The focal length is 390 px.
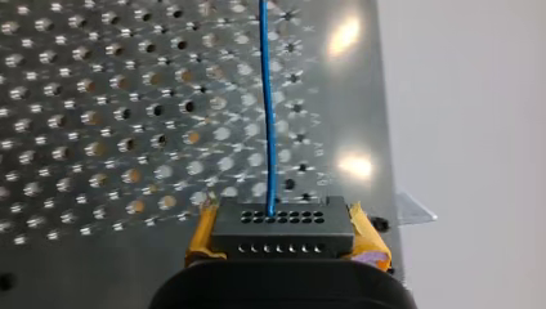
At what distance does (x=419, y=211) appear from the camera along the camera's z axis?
0.28 metres

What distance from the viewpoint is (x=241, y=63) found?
252mm

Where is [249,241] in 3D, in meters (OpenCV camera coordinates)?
(-0.007, 0.021, 0.108)

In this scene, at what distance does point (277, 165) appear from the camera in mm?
257

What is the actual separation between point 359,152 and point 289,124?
5.2 cm

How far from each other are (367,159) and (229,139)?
3.69 inches

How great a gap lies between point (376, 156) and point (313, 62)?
0.08m

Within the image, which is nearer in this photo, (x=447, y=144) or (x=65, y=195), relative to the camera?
(x=65, y=195)

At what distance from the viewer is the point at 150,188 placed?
0.25 meters

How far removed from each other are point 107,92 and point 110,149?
3.6 cm

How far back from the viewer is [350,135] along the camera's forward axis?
26.1 cm

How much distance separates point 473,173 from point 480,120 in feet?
0.13

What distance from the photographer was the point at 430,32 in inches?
11.07

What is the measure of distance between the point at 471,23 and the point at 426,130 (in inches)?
3.33

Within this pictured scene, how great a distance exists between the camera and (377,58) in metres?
0.26

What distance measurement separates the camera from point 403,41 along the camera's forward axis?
10.98 inches

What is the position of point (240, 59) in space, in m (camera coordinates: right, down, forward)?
(-0.023, -0.069, 0.252)

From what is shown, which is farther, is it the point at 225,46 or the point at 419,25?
the point at 419,25

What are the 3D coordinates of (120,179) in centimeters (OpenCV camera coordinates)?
(-9.8, 0.9, 24.7)

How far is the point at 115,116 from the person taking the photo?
9.69 inches
